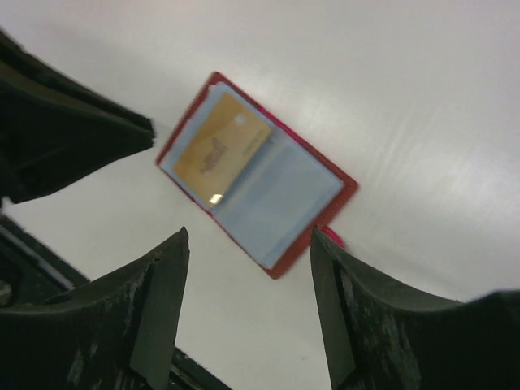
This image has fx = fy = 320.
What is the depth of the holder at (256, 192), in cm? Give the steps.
Real span: about 10.1 cm
Edge pixels: (214, 219), (288, 128)
Span in pixels = sqrt((288 - 214)^2 + (219 - 128)^2) = 117 px
Distance from the camera = focal length * real span / span in pixels = 320 * 10.1 / 117 = 27.6 cm
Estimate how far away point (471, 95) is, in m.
0.21
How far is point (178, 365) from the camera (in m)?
0.31
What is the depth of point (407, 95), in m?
0.23
